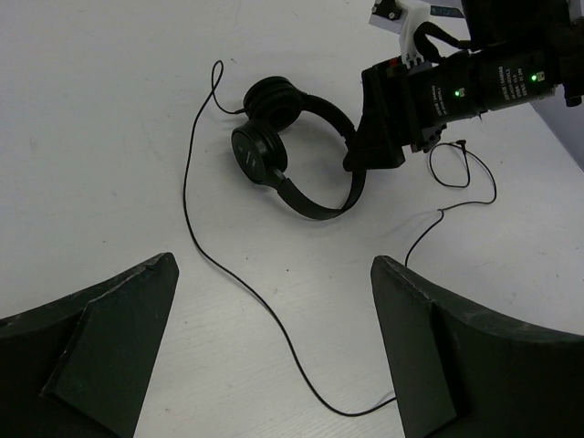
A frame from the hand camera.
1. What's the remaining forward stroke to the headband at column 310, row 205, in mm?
The headband at column 310, row 205: 179 mm.
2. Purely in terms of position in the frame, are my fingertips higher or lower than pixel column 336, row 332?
The fingertips are higher in the frame.
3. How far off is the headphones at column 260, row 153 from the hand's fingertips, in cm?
I'd put it at 23.7 cm.
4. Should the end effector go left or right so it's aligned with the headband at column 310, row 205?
Right!
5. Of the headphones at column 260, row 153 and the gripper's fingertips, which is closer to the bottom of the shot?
The gripper's fingertips are closer to the bottom edge than the headphones at column 260, row 153.
